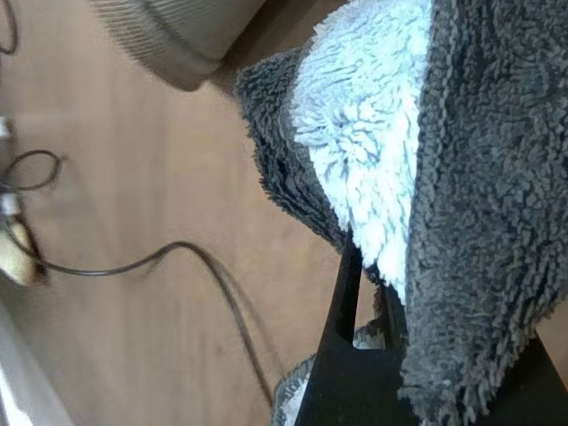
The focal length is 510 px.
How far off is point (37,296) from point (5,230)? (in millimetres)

Approximately 173 millimetres

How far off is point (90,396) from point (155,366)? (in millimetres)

Approximately 379 millimetres

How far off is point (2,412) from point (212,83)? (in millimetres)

Approximately 1851 millimetres

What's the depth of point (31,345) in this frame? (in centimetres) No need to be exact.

Approximately 130 centimetres

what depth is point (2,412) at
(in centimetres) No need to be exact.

Approximately 186 centimetres

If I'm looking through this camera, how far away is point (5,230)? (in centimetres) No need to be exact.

Approximately 101 centimetres

